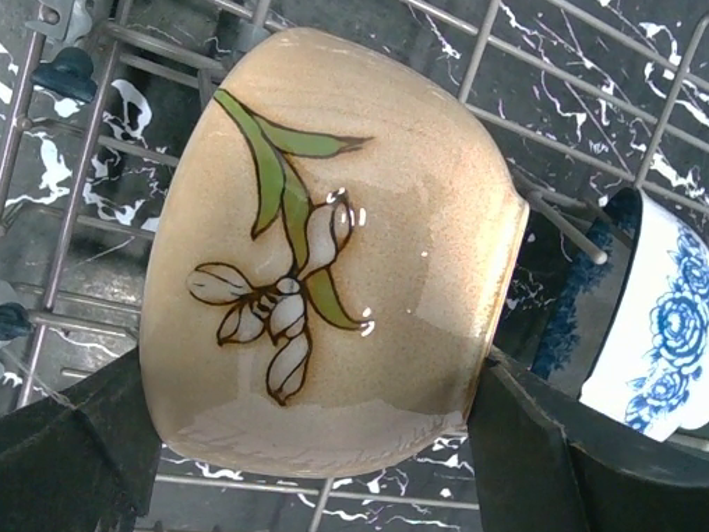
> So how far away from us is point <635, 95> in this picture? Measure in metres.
Roughly 0.325 metres.
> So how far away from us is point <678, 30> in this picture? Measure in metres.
Roughly 0.323 metres.
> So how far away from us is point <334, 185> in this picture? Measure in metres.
Roughly 0.113 metres.
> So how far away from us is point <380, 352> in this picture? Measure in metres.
Roughly 0.117 metres.
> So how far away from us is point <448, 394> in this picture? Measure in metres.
Roughly 0.125 metres.
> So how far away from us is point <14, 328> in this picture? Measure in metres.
Roughly 0.142 metres.
